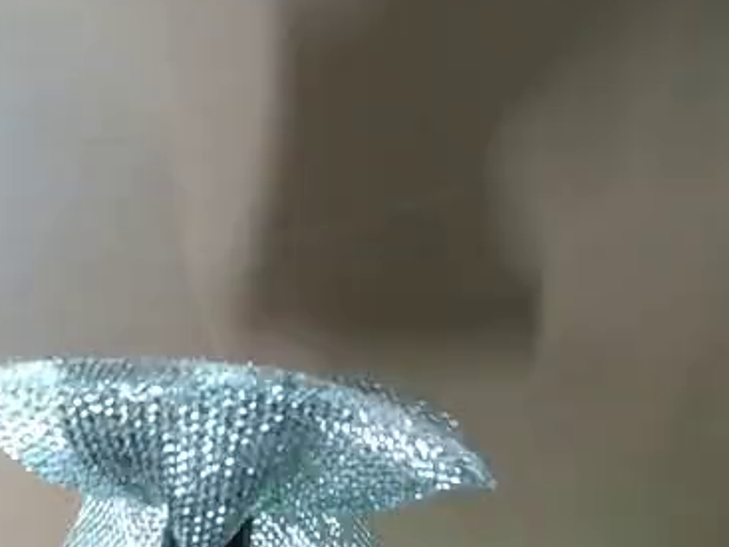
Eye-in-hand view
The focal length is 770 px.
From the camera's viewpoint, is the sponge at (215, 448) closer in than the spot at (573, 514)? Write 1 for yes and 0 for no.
1
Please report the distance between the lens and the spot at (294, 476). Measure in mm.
135 mm
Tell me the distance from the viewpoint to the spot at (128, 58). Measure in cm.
16.3 cm
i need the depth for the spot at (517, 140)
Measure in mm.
189 mm
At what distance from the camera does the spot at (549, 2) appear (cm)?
17.0 cm
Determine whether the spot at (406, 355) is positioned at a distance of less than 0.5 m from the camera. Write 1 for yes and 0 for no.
1
